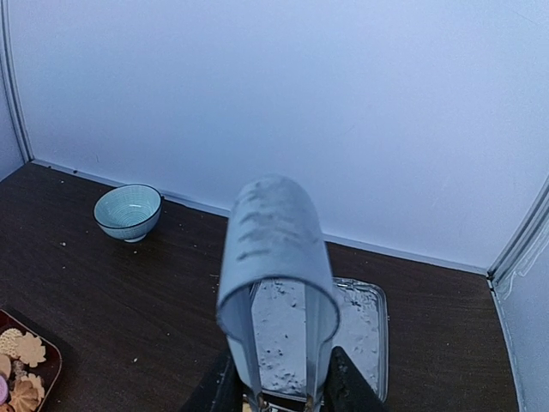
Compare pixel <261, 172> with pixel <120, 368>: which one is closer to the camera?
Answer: pixel <120, 368>
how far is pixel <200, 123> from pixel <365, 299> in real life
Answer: 37.5 cm
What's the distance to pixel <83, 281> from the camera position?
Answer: 34.8 cm
